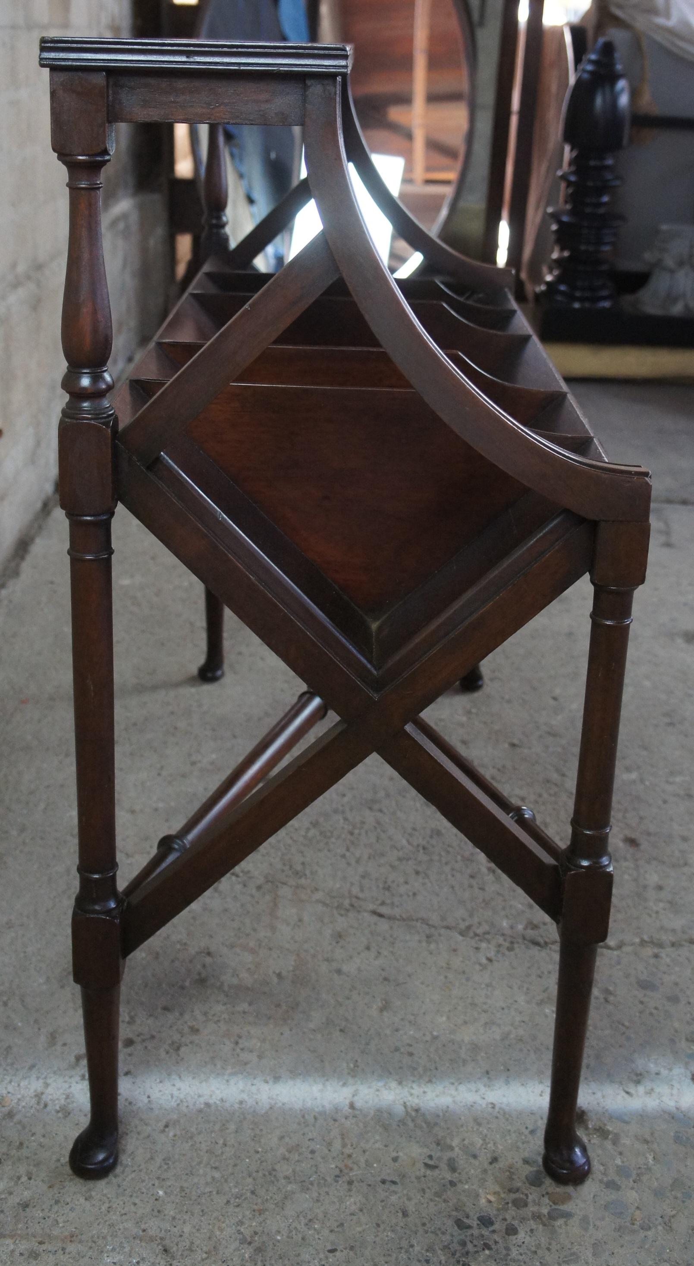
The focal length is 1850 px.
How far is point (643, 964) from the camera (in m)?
1.56
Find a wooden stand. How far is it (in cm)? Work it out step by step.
Location: (325, 518)
Edges: (237, 48), (555, 1174)
Size in the image = √((555 − 237)² + (1174 − 48)²) = 1170 px
True size ≈ 79.7 cm
Distance from the camera = focal length × true size / size in the image = 1850 × 79.7 / 1170 = 126.0 cm
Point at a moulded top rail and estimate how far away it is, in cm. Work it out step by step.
Location: (193, 56)
Edges: (39, 53), (350, 58)
Size in the image = √((350 − 39)² + (58 − 53)²) = 311 px
True size ≈ 18.6 cm
Distance from the camera = focal length × true size / size in the image = 1850 × 18.6 / 311 = 110.6 cm
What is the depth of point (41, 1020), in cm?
145.3
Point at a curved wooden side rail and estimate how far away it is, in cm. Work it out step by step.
Location: (430, 361)
Edges: (309, 84), (585, 517)
Size in the image = √((585 − 309)² + (517 − 84)²) = 513 px
True size ≈ 32.1 cm
Distance from the camera = focal length × true size / size in the image = 1850 × 32.1 / 513 = 115.8 cm
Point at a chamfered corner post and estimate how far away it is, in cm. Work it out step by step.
Location: (90, 596)
Edges: (75, 72), (105, 1174)
Size in the image = √((105 − 75)² + (1174 − 72)²) = 1102 px
True size ≈ 71.3 cm
Distance from the camera = focal length × true size / size in the image = 1850 × 71.3 / 1102 = 119.7 cm
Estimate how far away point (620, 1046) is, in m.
1.46
